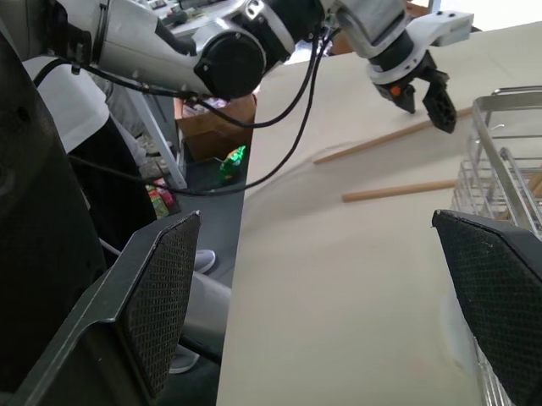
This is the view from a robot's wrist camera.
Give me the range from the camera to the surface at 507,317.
Around 6.9 cm.
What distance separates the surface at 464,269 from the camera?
That's 8.6 cm.
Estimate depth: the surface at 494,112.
Depth: 21.9 cm.
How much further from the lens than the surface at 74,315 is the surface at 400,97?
Around 35.7 cm deeper.
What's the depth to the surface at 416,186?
37.7 cm.
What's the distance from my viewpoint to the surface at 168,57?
About 30.7 cm.
